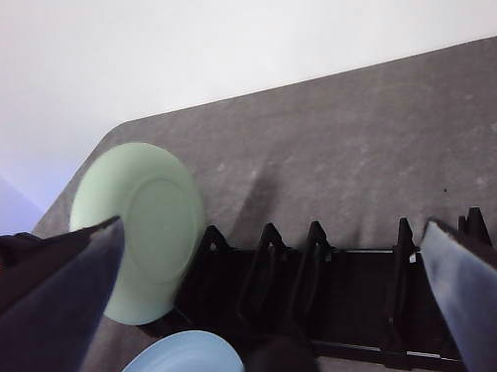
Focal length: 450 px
### What's the range from the camera to the blue plate? [millimeters]
The camera is 503 millimeters from the blue plate.

### How much further along its pointing direction must the tool tip go to reach the level of the green plate near 140,226? [millimeters]
260 millimeters in the pointing direction.

### How far must the jaws travel forward to reach the level of the rack near 336,297? [millimeters]
Close to 267 millimeters.

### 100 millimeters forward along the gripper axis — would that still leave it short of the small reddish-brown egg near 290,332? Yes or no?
No small reddish-brown egg in view, so I can't say.

